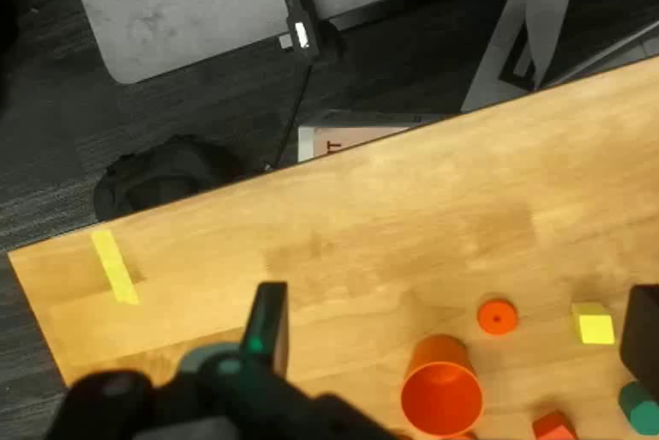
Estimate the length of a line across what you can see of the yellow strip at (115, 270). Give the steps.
Physical size ≈ 8.7 cm
Endpoints: (99, 230), (129, 304)
Size in the image = √((129 - 99)² + (304 - 230)²) = 80 px
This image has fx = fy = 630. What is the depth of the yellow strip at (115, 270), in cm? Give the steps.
Depth = focal length × physical size / size in the image = 630 × 8.7 / 80 = 68.5 cm
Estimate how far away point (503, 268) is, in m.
0.62
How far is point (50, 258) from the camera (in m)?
0.69
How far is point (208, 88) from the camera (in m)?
1.43
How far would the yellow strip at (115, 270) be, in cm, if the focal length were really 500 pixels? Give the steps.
Depth = focal length × physical size / size in the image = 500 × 8.7 / 80 = 54.4 cm
